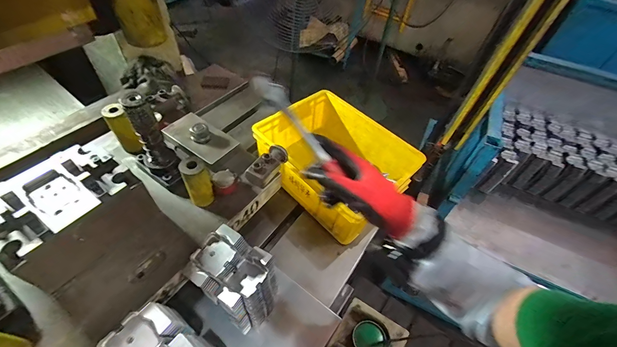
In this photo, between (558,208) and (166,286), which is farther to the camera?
(558,208)

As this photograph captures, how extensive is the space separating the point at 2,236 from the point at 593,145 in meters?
1.765

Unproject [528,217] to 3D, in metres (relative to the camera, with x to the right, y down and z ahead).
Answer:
(0.853, 0.170, 1.097)

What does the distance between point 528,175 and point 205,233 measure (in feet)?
3.960

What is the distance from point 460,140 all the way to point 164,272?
78.1 cm

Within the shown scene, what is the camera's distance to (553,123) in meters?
1.236

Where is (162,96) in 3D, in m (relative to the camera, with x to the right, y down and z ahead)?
(-0.336, -0.176, 0.651)

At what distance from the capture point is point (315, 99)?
0.792m

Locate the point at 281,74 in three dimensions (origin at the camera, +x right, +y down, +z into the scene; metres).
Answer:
(-0.212, -0.778, 2.223)

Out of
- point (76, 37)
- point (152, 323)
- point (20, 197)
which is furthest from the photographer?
point (20, 197)

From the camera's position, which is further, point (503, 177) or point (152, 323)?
point (503, 177)

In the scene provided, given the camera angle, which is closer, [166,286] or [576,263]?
[166,286]

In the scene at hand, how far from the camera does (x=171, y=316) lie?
14.26 inches

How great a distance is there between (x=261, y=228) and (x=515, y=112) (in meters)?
1.259

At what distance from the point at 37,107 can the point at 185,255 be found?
915 millimetres

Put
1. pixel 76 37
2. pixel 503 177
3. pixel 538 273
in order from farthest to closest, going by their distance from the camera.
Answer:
pixel 503 177 > pixel 538 273 > pixel 76 37

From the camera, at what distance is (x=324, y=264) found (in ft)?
2.023

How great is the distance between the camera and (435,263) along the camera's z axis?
0.362 m

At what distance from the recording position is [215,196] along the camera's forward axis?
522 mm

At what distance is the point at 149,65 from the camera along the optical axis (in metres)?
0.814

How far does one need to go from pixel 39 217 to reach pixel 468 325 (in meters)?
0.592

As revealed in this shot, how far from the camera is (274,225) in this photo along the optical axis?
0.678 m

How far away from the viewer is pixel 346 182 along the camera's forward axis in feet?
1.136
